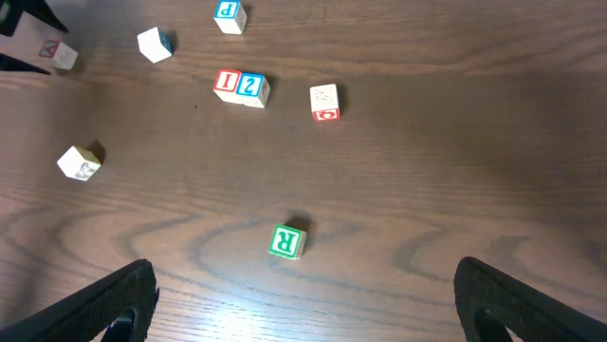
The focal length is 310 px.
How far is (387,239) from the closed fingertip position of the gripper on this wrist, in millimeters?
249

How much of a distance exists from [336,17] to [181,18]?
0.23m

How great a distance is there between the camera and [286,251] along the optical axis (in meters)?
0.31

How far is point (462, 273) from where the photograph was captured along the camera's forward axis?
88mm

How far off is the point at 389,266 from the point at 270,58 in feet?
0.97

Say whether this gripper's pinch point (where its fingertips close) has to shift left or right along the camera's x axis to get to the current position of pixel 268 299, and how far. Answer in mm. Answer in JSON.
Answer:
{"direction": "left", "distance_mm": 34}

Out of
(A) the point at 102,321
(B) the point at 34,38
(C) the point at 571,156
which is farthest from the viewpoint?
(B) the point at 34,38

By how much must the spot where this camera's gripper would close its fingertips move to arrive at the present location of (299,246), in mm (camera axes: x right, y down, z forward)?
(-1, 44, 222)

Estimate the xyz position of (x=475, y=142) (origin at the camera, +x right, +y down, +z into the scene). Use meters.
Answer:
(0.189, -0.029, 0.331)

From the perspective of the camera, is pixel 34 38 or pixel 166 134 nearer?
pixel 166 134

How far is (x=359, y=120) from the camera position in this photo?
363 mm

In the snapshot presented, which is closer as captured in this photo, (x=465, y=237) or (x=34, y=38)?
(x=465, y=237)

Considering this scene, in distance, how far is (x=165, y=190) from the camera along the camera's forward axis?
390mm

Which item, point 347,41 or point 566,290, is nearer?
point 566,290

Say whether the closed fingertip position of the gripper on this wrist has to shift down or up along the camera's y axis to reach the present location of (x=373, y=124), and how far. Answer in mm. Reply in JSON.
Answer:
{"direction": "up", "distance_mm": 87}

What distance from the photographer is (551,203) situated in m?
0.30

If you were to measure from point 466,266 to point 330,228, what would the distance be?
254mm

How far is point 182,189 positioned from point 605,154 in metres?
0.46

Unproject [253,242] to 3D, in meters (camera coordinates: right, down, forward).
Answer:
(-0.053, 0.083, 0.351)

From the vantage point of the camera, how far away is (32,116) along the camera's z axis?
1.526 ft

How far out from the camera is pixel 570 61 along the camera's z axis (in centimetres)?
33.2

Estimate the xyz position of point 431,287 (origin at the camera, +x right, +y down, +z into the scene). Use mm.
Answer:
(130, 117, 304)

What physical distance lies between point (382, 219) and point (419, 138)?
0.330 ft

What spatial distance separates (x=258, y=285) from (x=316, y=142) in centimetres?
17.4

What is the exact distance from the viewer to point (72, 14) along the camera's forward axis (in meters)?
0.51

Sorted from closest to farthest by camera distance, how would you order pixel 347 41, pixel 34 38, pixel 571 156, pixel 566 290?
pixel 566 290
pixel 571 156
pixel 347 41
pixel 34 38

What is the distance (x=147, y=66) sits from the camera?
1.461 ft
